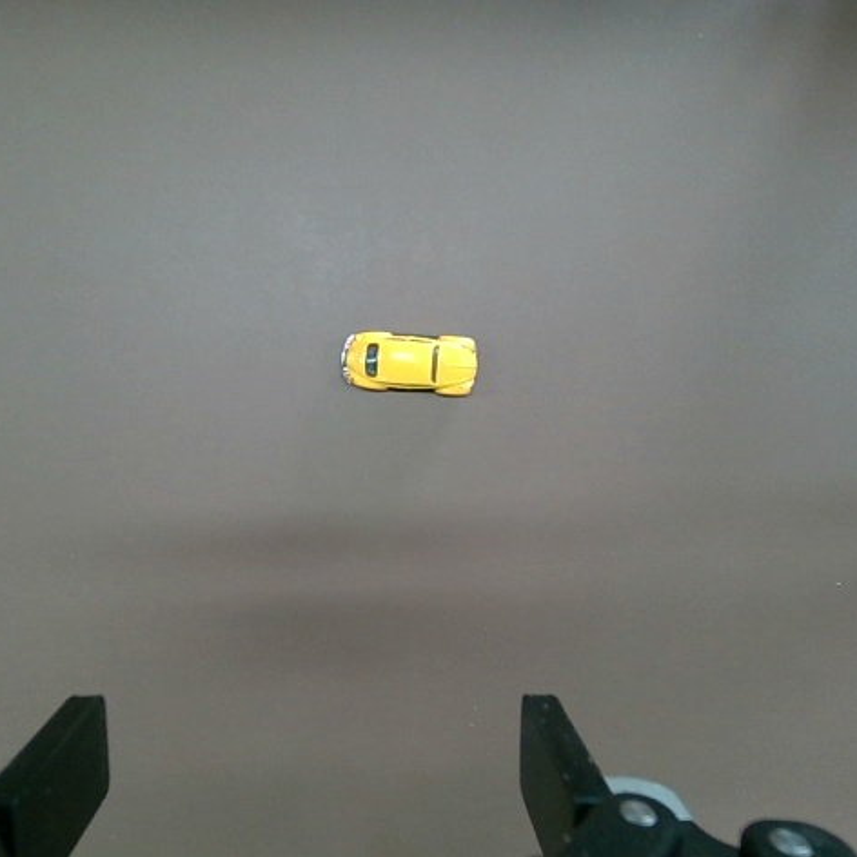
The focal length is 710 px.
Question: To get the tool pointing straight at the yellow beetle car, which way do I go and by how much? Answer in a sentence.
Answer: Lining the jaws up with the yellow beetle car requires a translation of 2.3 cm to the right and 9.2 cm up.

Question: Moving forward 94 cm along where it's aimed, does the hand stay short of the yellow beetle car? Reply YES or NO.
Answer: NO

